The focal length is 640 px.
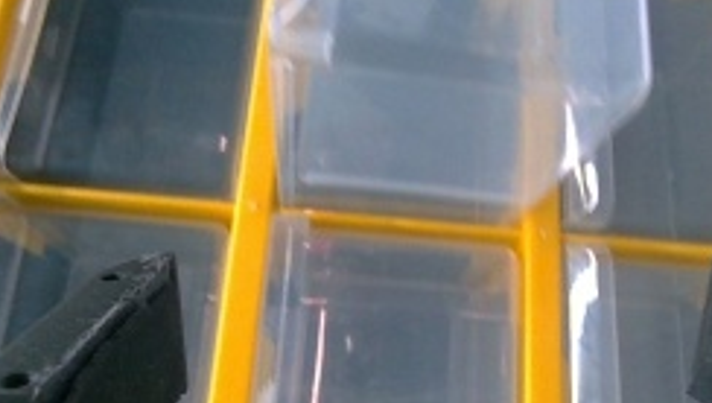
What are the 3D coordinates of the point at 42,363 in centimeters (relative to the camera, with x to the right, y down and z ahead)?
(-3.4, 1.8, 6.9)

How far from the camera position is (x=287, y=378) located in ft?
0.614

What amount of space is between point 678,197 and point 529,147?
0.190ft

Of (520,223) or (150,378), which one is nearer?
(150,378)

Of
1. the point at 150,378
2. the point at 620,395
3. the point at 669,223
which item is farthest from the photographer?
the point at 669,223

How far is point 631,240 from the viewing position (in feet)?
0.694

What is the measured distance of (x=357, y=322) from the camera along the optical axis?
7.90 inches

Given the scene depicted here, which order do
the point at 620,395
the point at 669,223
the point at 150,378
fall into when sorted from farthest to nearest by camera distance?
the point at 669,223, the point at 620,395, the point at 150,378

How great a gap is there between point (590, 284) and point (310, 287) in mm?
91

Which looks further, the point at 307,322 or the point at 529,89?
the point at 529,89

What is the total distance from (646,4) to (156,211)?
0.203 meters

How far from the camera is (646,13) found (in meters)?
0.250

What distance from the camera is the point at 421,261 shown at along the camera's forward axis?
209 millimetres

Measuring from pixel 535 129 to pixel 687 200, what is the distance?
6.1 cm

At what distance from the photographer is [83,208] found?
0.211 metres

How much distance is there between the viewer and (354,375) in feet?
0.640

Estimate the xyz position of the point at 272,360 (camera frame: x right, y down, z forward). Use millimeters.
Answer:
(-25, 48, 189)

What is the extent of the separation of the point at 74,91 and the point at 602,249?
188 millimetres

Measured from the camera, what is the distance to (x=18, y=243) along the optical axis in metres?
0.206

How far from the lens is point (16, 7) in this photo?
22.2 cm

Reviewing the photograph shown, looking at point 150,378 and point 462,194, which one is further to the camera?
point 462,194

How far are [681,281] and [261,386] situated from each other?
0.480ft

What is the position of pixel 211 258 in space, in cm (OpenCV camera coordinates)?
(-4.7, 1.9, 20.8)
